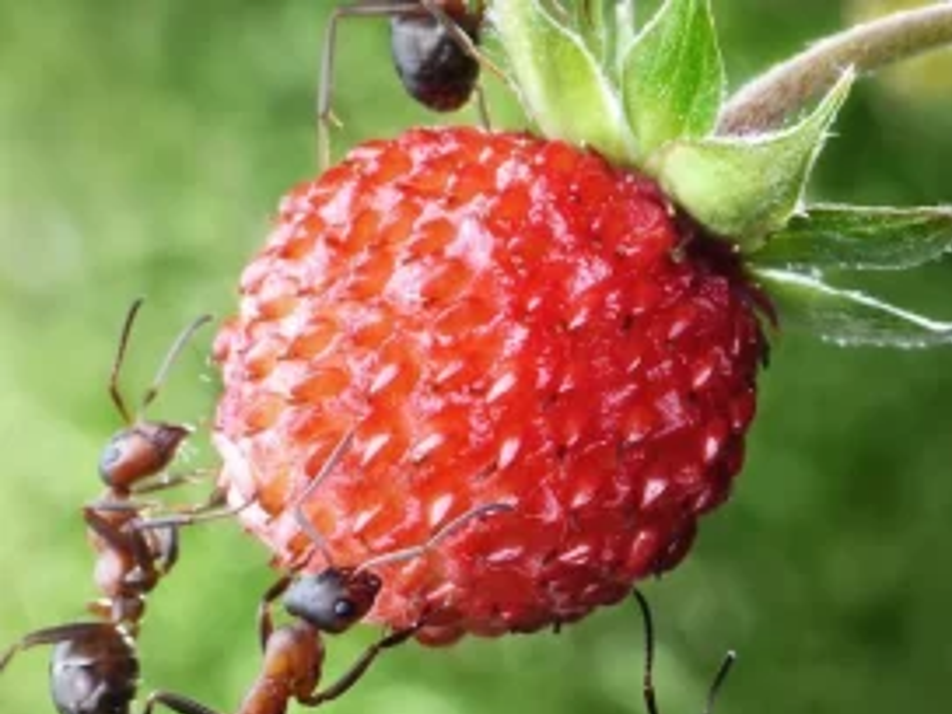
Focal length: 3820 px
Query: narrower than 3 cm, the red strawberry at column 488, row 376?
Result: Yes
